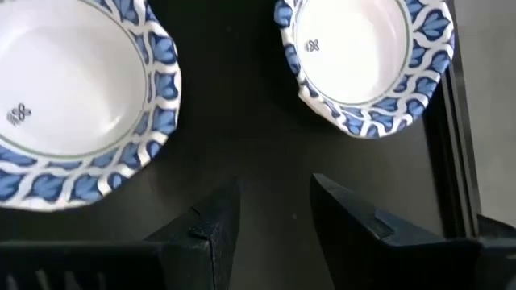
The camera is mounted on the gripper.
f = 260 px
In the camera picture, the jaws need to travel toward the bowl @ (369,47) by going up.
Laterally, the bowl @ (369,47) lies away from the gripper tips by 108 mm right.
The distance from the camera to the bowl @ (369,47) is 276 mm.
